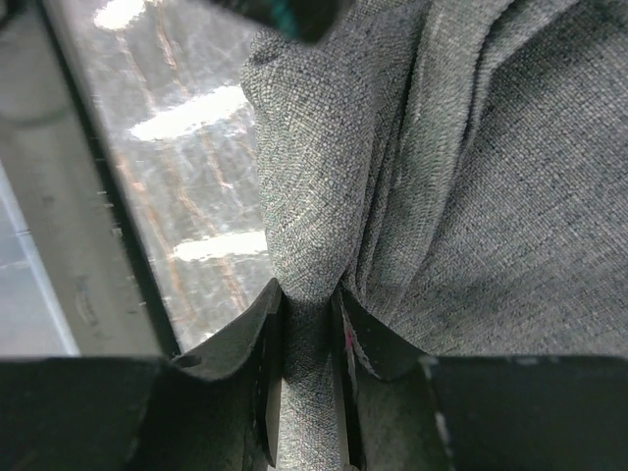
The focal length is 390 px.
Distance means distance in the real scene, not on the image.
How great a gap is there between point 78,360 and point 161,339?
0.24m

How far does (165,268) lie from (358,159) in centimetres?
15.2

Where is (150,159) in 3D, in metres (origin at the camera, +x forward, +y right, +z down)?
(0.199, -0.084, -0.040)

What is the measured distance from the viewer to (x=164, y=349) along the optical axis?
25.2 cm

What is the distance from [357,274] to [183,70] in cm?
11.7

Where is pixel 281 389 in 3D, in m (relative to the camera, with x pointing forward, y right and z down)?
(0.134, -0.011, 0.053)

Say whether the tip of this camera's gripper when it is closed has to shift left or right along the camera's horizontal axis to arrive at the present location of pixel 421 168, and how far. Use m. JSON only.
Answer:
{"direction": "right", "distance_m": 0.038}

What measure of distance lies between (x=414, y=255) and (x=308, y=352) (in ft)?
0.16

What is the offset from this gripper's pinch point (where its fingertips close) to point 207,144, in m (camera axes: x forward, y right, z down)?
(0.026, -0.046, -0.063)

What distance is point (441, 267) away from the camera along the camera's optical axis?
0.14 meters

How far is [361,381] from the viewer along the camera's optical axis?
0.241ft

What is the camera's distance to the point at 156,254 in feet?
0.73

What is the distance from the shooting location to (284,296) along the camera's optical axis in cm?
12.9

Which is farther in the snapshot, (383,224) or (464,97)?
(383,224)

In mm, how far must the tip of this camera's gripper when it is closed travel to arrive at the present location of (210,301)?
82

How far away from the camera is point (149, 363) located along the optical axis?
0.04 m

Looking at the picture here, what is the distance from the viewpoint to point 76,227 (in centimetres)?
25.5

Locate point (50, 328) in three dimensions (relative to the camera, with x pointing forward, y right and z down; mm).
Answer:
(329, -226, 79)

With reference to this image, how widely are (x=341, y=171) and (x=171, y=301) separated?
161mm

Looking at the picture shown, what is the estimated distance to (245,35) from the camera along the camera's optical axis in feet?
0.48

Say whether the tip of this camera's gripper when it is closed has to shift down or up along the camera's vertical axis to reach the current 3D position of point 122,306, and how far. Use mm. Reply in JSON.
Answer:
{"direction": "down", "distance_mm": 26}

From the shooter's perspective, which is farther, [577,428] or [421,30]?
[421,30]

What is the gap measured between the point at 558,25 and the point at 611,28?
0.01m

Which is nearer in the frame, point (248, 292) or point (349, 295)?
point (349, 295)

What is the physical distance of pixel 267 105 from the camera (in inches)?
4.32

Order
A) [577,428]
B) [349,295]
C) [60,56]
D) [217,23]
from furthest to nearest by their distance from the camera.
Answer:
[60,56] > [217,23] > [349,295] > [577,428]

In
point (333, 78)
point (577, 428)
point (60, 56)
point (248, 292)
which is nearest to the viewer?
point (577, 428)
